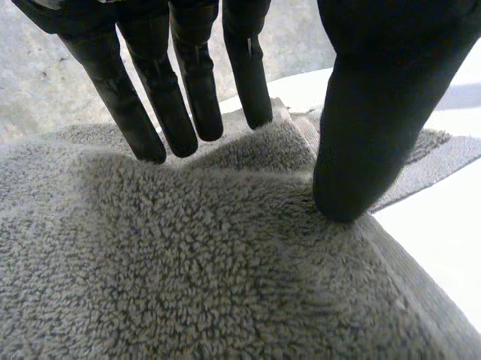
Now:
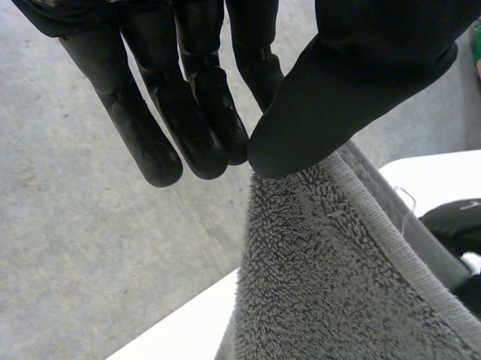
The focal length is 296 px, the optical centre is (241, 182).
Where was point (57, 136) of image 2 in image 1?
out of view
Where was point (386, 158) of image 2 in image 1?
[276, 75]
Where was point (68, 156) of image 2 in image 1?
out of view
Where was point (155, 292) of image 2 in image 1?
out of view
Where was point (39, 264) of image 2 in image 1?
out of view
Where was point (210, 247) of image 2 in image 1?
[0, 134]
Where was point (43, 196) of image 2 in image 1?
out of view
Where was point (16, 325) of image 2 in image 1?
out of view
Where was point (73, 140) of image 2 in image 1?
out of view
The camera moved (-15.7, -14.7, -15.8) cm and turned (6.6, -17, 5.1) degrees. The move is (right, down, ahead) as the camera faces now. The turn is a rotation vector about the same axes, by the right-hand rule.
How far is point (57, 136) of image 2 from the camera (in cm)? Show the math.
Same point in image 1: out of view, so can't triangulate
Estimated depth ~ 59.6 cm
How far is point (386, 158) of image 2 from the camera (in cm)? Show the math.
Same point in image 1: (276, 75)
Lens distortion: small
Without the rotation = (276, 75) rotated by (-6.6, 17, -5.1) degrees = (359, 99)
Shift in y = 99 - 158 = -59 px
Pixels from centre = 99 - 182 = -83 px
Depth = (focal length * move down - pixels from centre * move ahead) / shift = (296 * (-14.7) - (-83) * (-15.8)) / (-59) = (-4351.2 - 1311.4) / (-59) = -5662.6 / (-59) = 96.0 cm
